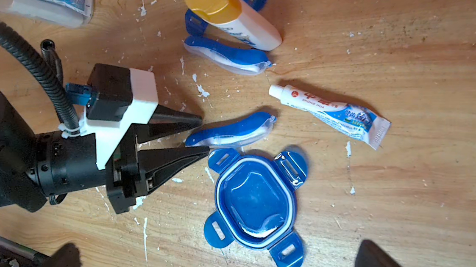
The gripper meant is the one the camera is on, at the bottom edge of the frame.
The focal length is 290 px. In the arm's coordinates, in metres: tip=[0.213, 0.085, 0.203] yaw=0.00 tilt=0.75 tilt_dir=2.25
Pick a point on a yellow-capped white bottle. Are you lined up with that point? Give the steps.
Yellow-capped white bottle: at (236, 23)
Going straight down, the gripper lands at: (326, 173)
Error right in the image ~ -0.042 m
Error up in the image ~ 0.110 m
Image right, in the arm's axes = (cos(yaw), sin(yaw)) = (cos(0.00), sin(0.00)) = (1.000, 0.000)
Image up, in the arm's axes = (-sin(yaw), cos(yaw)) = (0.000, 1.000)
Move = error right * image right + error up * image up = -0.042 * (1.000, 0.000) + 0.110 * (0.000, 1.000) = (-0.042, 0.110) m
Target = tip + move = (0.213, 0.085) + (-0.042, 0.110) = (0.171, 0.195) m
Length of the move = sqrt((-0.042)**2 + 0.110**2) = 0.118 m
Lined up (within 0.02 m)? 0.118 >= 0.02, so no
